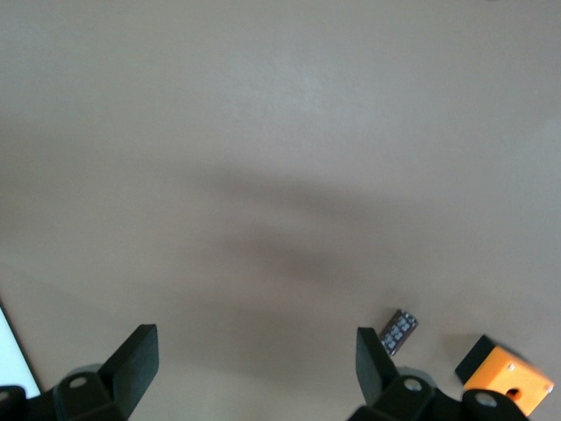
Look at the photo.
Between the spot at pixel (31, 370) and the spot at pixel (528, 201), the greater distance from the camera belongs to the spot at pixel (31, 370).
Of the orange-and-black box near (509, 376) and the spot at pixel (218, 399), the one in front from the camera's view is the orange-and-black box near (509, 376).
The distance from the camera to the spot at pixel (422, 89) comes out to 43.1 centimetres.
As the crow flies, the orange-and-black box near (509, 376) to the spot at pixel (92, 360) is 61.5 centimetres.
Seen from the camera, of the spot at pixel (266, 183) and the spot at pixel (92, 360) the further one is the spot at pixel (92, 360).
